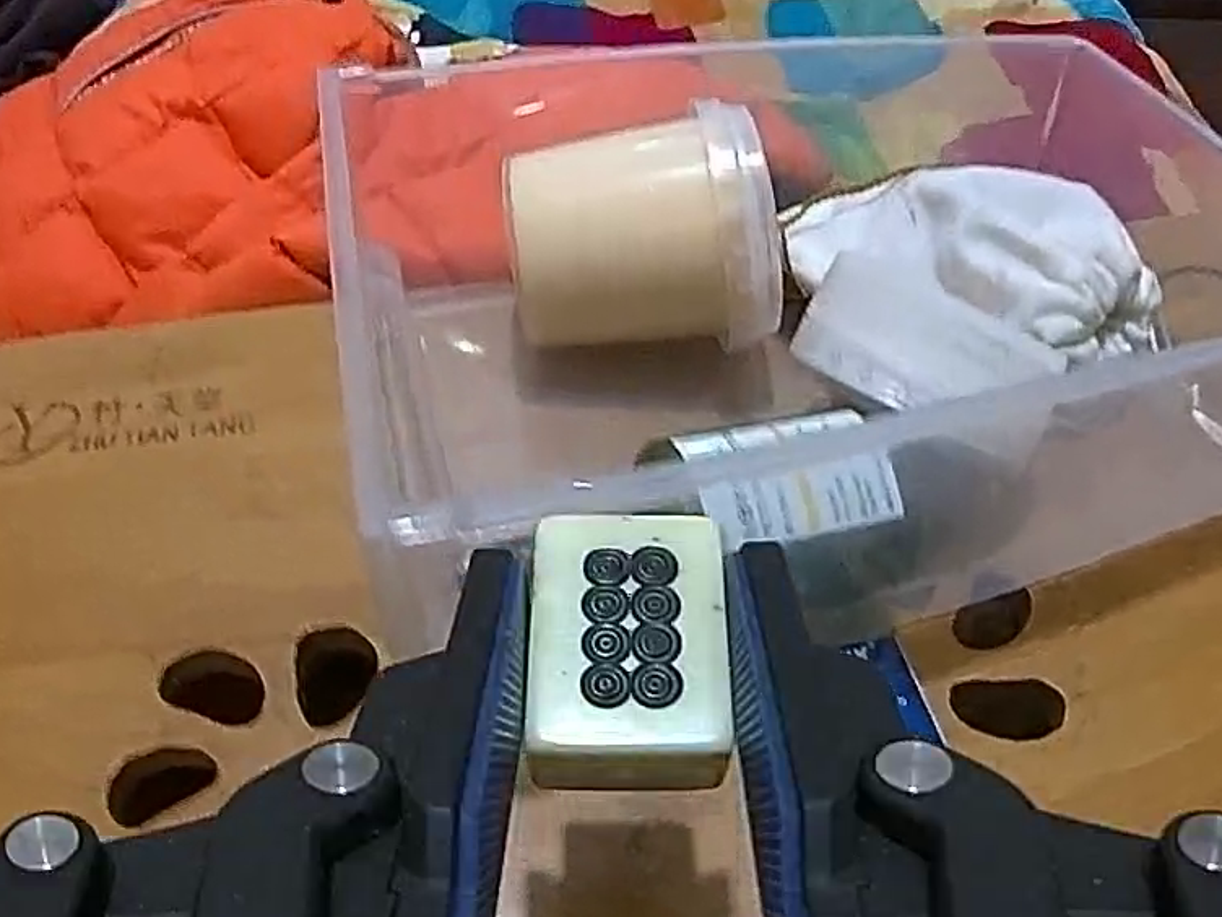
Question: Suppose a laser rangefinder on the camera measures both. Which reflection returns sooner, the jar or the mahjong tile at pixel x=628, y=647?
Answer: the mahjong tile

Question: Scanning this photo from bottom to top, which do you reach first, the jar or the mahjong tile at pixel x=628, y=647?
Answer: the mahjong tile

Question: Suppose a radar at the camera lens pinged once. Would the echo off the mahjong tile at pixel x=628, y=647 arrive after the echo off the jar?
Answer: no

